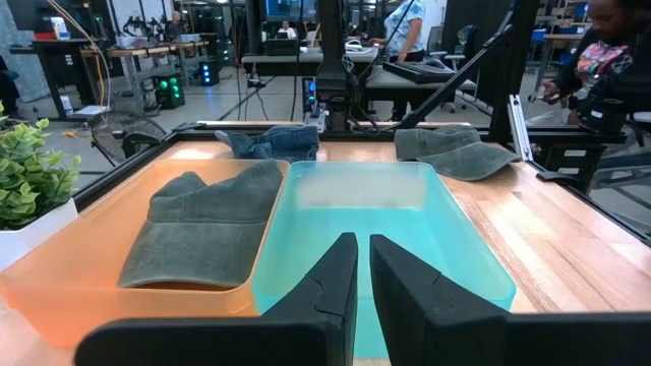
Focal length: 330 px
Looking at the gripper, is the teal bin at pixel x=364, y=198 off to its left or its right?
a: left
b: right
b
How far forward along the approach axis does the small plant at pixel x=37, y=183 sit relative to the gripper's fingertips?
a: 198 mm
b: 293 mm
c: 434 mm
a
Across and up/down, how far is the orange tray at pixel x=59, y=288 from where the TCP is pointing?
a: 207 mm left, then 95 mm up
b: 207 mm left, then 95 mm down
c: 207 mm right, then 95 mm down
d: 207 mm right, then 95 mm up
b
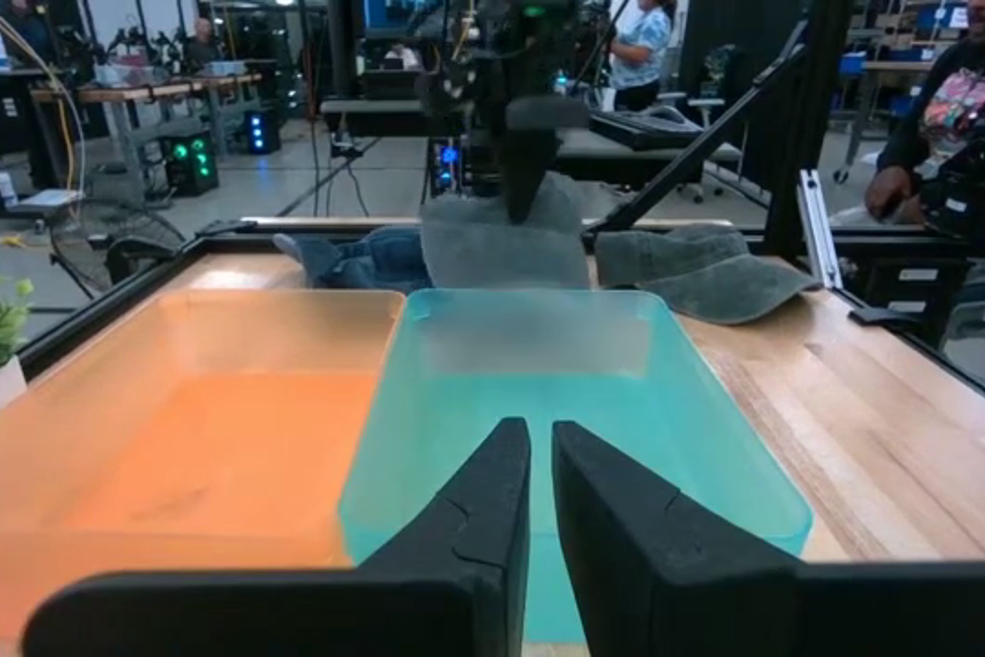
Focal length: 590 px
Looking at the gripper, is the orange tray at pixel x=163, y=462 off to its left or its right?
a: left
b: right
a
How far forward along the approach axis does the orange tray at pixel x=163, y=462 sit relative to the gripper's fingertips?
a: 224 mm
b: 29 mm
c: 114 mm
d: 58 mm
a
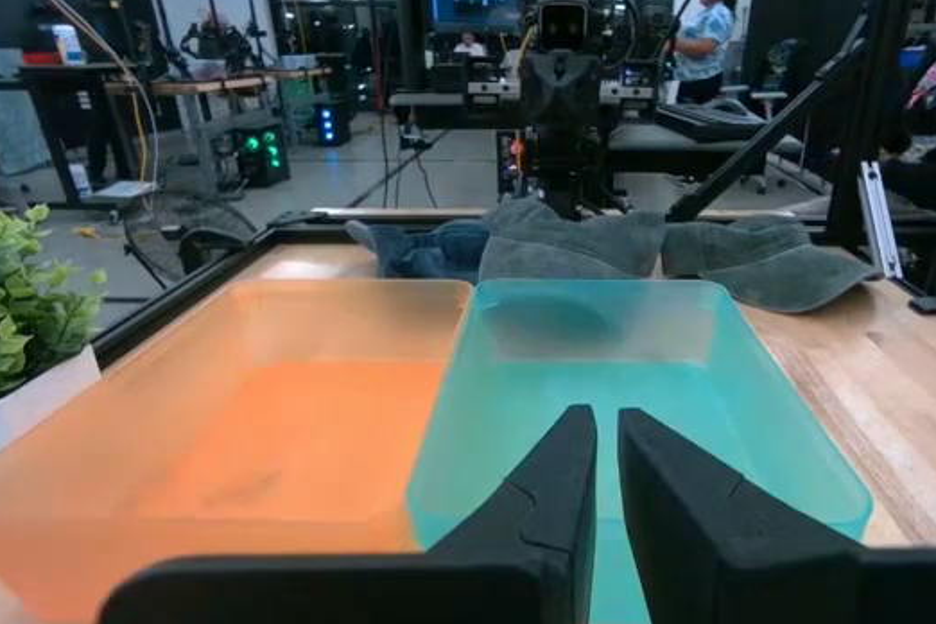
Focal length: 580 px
Looking at the gripper, is the orange tray at pixel x=235, y=449 off to its left or its right?
a: right
b: left
b
How far forward along the approach axis does the orange tray at pixel x=235, y=449 sit relative to the gripper's fingertips?
a: 224 mm
b: 115 mm
a
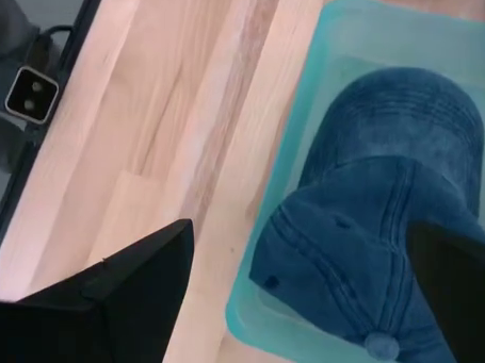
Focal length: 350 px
Looking at the gripper, is the blue hat at pixel x=392, y=172 off to its left or its right?
a: right
b: left
a
How far forward along the approach axis does the blue hat at pixel x=392, y=172 sit relative to the gripper's fingertips?
a: 196 mm
b: 121 mm
b
